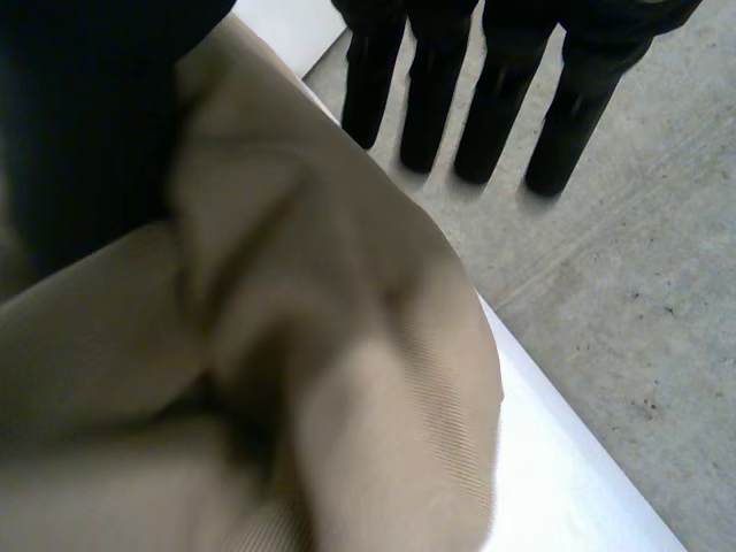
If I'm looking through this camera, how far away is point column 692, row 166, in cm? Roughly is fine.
~55 cm

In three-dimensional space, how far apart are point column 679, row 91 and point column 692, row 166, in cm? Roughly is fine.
~10 cm

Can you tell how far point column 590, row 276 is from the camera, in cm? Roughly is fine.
~59 cm

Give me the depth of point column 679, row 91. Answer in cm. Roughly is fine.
~57 cm

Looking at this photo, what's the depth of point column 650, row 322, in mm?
~553 mm

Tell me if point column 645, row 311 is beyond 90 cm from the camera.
no

